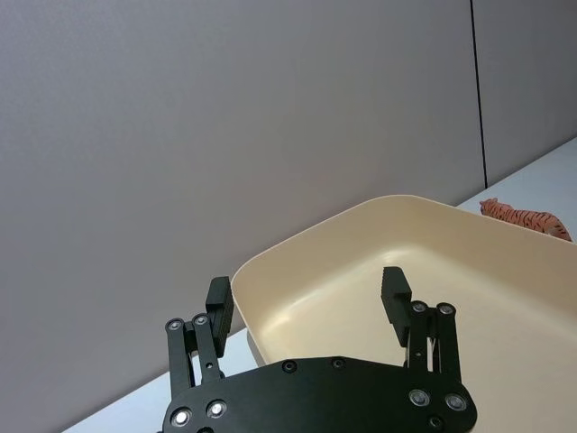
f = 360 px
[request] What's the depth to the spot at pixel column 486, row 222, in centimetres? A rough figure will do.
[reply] 38
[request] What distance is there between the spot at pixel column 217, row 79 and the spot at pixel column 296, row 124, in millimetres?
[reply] 100
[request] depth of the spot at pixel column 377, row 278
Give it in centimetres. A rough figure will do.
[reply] 46
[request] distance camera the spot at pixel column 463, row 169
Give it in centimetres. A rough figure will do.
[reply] 60
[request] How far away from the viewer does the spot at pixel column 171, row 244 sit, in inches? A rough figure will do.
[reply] 15
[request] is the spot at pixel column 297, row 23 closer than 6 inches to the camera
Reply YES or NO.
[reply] NO
